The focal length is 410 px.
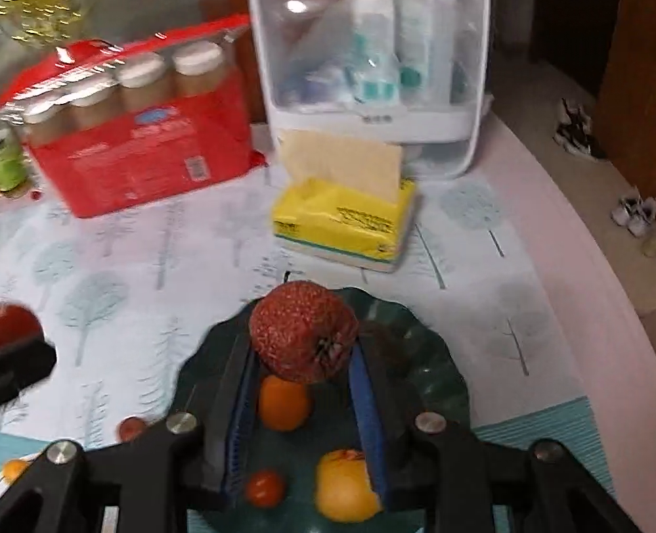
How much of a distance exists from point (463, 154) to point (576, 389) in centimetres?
30.3

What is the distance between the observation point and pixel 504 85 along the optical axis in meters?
2.154

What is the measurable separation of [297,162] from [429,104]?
16.1 cm

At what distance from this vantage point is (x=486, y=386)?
0.321 m

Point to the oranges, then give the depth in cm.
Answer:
(283, 402), 27.9 cm

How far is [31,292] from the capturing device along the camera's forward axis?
1.356 ft

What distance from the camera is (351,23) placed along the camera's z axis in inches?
16.60

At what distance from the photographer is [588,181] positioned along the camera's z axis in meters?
1.536

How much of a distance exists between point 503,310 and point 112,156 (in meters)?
0.472

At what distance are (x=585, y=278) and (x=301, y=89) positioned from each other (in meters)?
0.385

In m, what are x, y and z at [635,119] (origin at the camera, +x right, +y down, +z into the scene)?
(1.441, -0.643, 1.361)

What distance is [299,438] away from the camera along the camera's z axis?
0.297 metres

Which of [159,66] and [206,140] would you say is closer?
[159,66]

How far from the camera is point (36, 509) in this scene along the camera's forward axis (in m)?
0.050

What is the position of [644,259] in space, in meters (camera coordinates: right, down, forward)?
(1.270, -0.001, 1.238)

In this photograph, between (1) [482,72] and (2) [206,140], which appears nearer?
(1) [482,72]

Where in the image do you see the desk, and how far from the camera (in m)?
(145, 269), 0.430 m

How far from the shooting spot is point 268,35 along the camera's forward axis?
0.361 m
